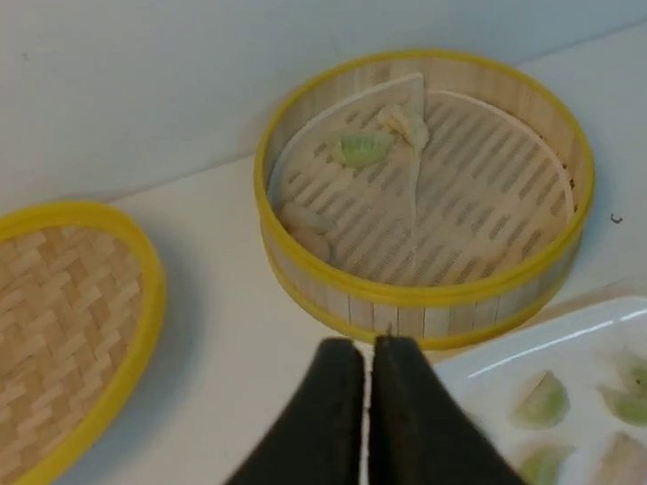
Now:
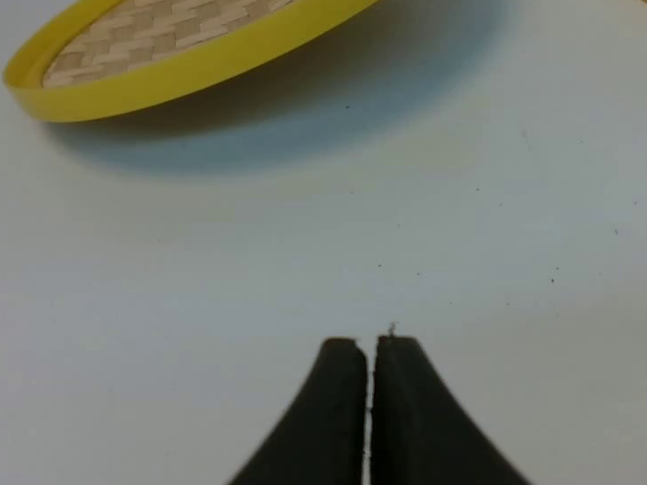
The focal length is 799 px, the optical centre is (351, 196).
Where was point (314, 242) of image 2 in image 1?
out of view
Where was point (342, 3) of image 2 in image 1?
[86, 439]
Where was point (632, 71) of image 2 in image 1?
[294, 378]
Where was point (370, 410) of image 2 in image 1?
on the gripper
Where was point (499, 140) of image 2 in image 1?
[212, 464]
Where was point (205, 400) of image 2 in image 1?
out of view
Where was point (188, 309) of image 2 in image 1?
out of view
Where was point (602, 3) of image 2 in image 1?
[269, 304]
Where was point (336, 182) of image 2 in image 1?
out of view
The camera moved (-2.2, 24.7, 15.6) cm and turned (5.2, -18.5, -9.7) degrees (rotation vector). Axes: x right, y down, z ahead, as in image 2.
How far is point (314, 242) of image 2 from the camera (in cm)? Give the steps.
In image 1: out of view, so can't triangulate
Estimated depth ≈ 33.5 cm
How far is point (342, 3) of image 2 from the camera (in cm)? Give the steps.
In image 1: (86, 439)
Lens distortion: small
Without the rotation = (86, 439) rotated by (-5.2, 18.5, 9.7) degrees = (307, 478)
Disparity in y = 478 − 3 = 475 px
Pixels from centre = 478 − 196 = 282 px
Depth = (focal length × move down − pixels from centre × move ahead) ÷ disparity = (799 × 24.7 − 282 × 15.6) ÷ 475 = (19735.3 − 4399.2) ÷ 475 = 15336.1 ÷ 475 = 32.3 cm
